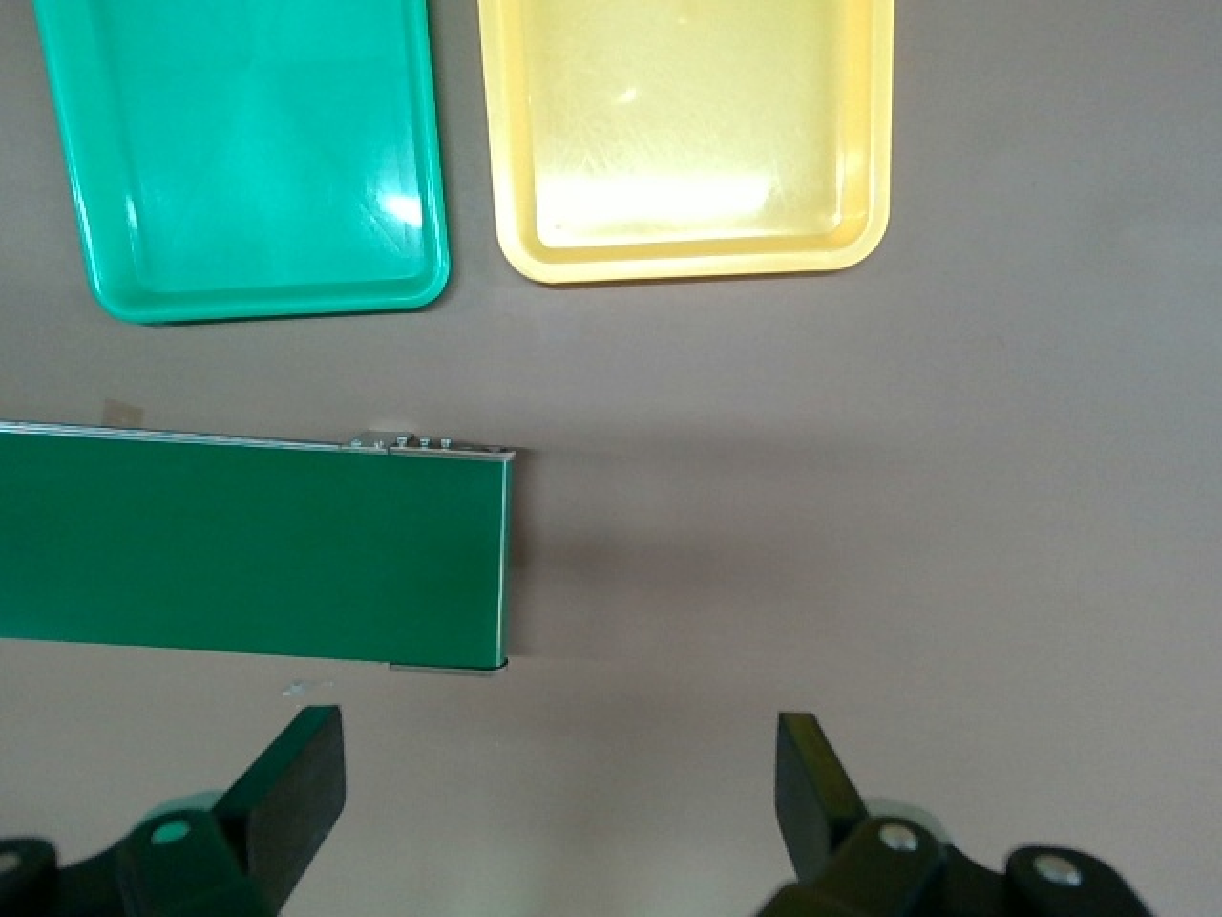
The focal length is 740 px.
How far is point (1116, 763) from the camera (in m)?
0.603
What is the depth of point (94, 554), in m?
0.500
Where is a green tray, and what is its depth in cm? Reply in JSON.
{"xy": [252, 153], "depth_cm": 51.2}
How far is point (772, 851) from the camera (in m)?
0.623
